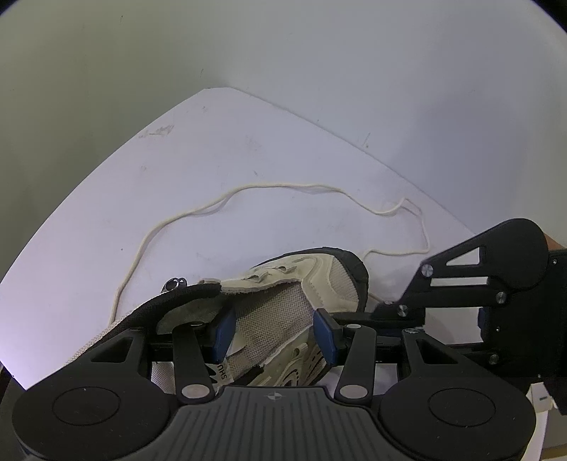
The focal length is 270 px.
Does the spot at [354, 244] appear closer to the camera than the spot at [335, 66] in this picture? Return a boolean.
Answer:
True
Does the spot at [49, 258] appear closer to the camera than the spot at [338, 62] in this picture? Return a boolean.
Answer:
True
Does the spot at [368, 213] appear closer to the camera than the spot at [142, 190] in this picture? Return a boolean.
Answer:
False
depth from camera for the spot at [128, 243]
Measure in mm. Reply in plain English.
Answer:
Close to 211 mm.
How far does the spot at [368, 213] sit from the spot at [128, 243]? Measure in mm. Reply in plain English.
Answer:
~261 mm
